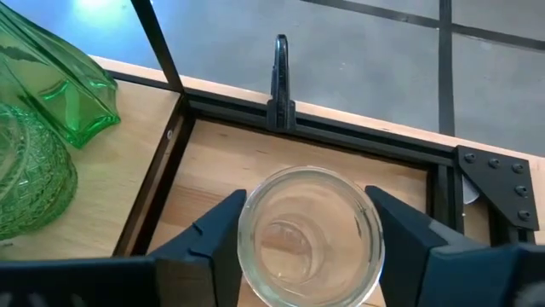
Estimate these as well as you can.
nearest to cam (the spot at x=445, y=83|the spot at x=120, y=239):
the spot at x=120, y=239
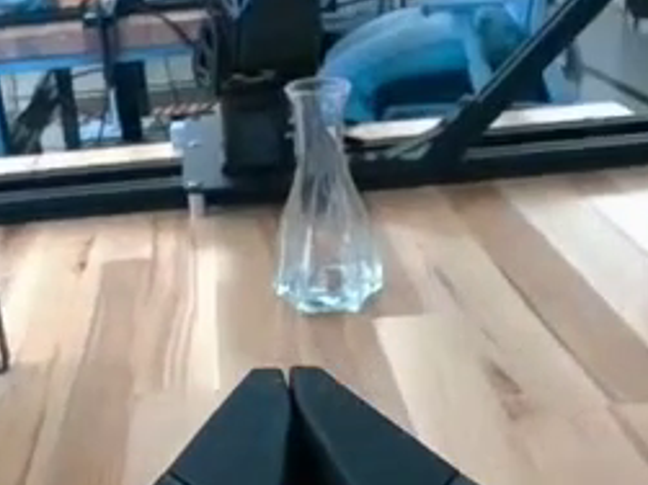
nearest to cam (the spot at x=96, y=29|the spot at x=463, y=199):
the spot at x=463, y=199
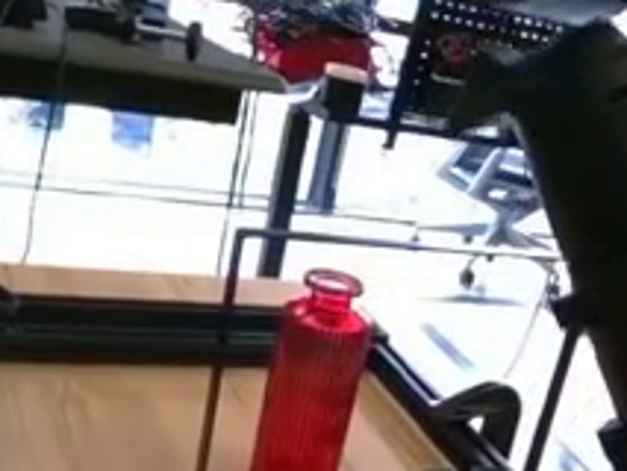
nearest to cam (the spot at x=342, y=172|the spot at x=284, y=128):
the spot at x=284, y=128
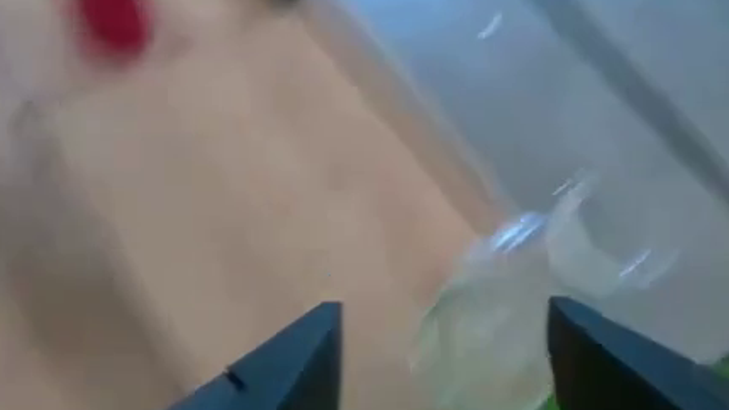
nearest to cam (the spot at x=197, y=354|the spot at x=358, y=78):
the spot at x=197, y=354
